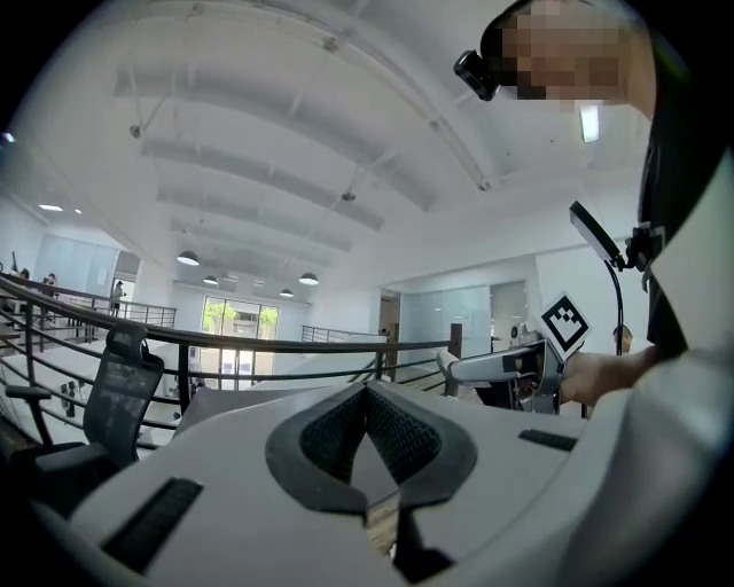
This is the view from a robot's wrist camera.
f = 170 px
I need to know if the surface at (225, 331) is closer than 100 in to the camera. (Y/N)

N

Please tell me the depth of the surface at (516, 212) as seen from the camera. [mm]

about 2087 mm

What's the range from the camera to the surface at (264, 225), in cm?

about 419.8 cm

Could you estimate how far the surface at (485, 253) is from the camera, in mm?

about 2442 mm

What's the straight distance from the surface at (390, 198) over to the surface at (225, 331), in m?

about 7.627 m

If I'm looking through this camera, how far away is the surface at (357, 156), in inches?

about 91.7 in

